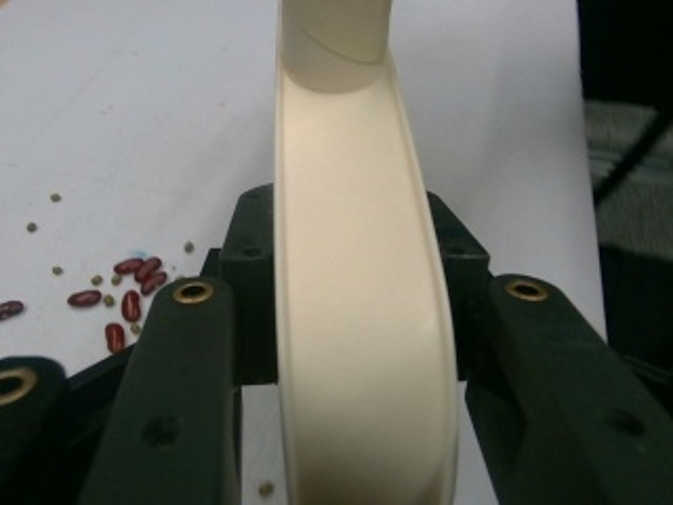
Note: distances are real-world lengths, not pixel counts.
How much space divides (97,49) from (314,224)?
0.377m

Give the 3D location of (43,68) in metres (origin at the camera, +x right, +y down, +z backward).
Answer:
(-0.232, -0.146, -0.346)

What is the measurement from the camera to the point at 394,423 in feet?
0.220

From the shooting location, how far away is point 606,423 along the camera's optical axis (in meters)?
0.054

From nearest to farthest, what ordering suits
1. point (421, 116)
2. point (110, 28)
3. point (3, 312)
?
1. point (3, 312)
2. point (421, 116)
3. point (110, 28)

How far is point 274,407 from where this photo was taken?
0.187m

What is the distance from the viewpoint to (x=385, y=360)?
6.9cm

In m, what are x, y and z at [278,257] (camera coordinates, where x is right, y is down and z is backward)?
(-0.010, 0.001, -0.078)

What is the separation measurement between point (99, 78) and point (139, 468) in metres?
0.364

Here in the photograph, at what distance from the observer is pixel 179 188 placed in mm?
264

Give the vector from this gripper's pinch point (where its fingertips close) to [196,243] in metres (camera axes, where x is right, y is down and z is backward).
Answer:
(-0.073, -0.001, -0.132)

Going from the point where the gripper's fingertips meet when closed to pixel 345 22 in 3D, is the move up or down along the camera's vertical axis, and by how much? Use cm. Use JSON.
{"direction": "up", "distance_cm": 4.2}

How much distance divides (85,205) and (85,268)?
4.8 cm

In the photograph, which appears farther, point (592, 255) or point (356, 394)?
point (592, 255)

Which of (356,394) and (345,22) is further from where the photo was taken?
(345,22)

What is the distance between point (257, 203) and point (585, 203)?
0.212 metres

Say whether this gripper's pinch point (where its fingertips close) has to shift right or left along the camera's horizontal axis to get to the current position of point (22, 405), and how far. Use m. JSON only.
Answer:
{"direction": "left", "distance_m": 0.039}

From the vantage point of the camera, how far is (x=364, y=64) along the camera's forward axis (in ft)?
0.325

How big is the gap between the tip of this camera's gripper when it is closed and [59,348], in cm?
16.6

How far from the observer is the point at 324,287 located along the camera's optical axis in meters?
0.075

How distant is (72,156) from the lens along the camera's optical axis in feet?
0.927

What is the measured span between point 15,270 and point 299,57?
8.46 inches

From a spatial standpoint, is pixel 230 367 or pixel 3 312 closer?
pixel 230 367

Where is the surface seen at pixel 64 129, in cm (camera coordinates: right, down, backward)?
(-18.6, -8.4, -29.9)

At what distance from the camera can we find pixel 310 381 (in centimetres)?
6.9

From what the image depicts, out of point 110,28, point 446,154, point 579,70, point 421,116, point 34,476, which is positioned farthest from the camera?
point 110,28

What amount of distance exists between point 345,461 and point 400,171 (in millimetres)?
51
